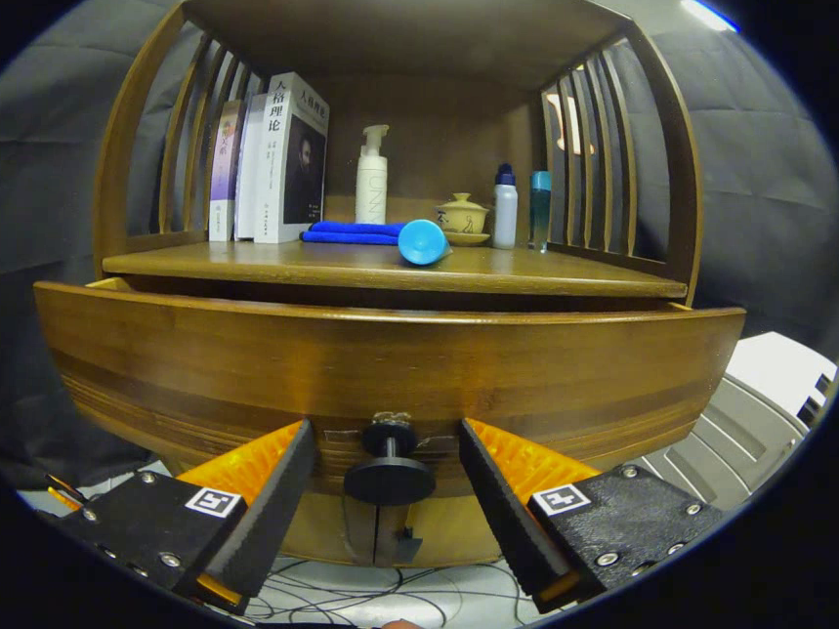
Which of the countertop stand books or the blue cylinder @ (422, 241) would a right-to-left scan of the image pass over first?

The blue cylinder.

If the blue cylinder @ (422, 241) were stacked directly on top of the countertop stand books, which way would the blue cylinder @ (422, 241) have to shift sideways in the image: left or right?

Left.

